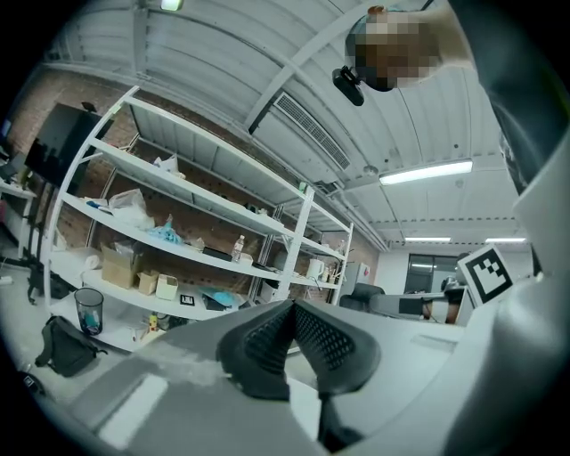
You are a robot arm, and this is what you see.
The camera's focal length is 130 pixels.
more remote of the point at [240, 215] and the point at [369, 183]: the point at [369, 183]
more remote of the point at [384, 124] and the point at [335, 213]: the point at [335, 213]
more remote of the point at [275, 113] and the point at [196, 317]: the point at [275, 113]
depth at the point at [255, 172]: 1144 millimetres
real distance the point at [240, 215] to the point at [384, 124]: 1817 millimetres
3D distance between the point at [369, 183] and the point at [255, 172]: 1684 millimetres
